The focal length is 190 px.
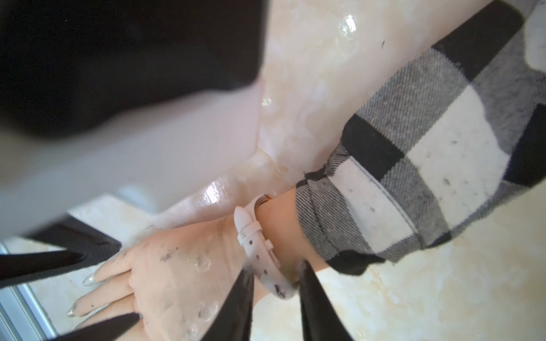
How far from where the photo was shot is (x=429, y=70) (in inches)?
3.56

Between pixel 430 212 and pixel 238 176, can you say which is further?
pixel 238 176

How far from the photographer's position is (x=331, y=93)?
13.1 cm

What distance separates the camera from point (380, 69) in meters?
0.126

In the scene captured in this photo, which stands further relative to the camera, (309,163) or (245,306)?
(309,163)

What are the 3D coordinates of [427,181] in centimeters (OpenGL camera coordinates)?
(6.9, -0.5, -8.5)

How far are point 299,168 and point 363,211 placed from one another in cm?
5.7

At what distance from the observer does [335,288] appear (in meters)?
0.150

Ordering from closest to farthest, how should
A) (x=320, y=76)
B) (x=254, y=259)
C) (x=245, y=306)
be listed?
(x=245, y=306)
(x=254, y=259)
(x=320, y=76)

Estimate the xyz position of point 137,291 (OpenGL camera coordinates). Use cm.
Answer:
(-9.9, -8.5, -14.1)

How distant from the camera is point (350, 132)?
101 millimetres

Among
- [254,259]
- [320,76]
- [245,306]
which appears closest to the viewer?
[245,306]

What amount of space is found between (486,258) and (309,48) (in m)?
0.186

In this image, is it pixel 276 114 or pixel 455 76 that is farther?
pixel 276 114

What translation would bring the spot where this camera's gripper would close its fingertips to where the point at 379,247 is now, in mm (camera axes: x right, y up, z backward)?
(51, 15, 4)

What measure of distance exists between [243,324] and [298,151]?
0.099 m

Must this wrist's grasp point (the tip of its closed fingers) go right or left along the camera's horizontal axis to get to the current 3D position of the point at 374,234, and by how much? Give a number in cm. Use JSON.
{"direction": "right", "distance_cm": 4.8}

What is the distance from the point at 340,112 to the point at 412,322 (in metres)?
0.160

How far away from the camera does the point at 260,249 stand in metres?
0.098

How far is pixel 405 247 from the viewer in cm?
9.0

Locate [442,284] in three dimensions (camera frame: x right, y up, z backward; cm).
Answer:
(12.6, -8.0, -14.1)

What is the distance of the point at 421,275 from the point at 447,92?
0.124 metres

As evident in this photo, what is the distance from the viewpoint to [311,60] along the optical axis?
0.130 metres

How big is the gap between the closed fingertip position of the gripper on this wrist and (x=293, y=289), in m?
0.012

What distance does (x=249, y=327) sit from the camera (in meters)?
0.083

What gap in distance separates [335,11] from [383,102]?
7.2cm

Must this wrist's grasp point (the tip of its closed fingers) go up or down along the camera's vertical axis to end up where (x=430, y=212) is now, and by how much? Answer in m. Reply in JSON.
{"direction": "up", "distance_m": 0.032}
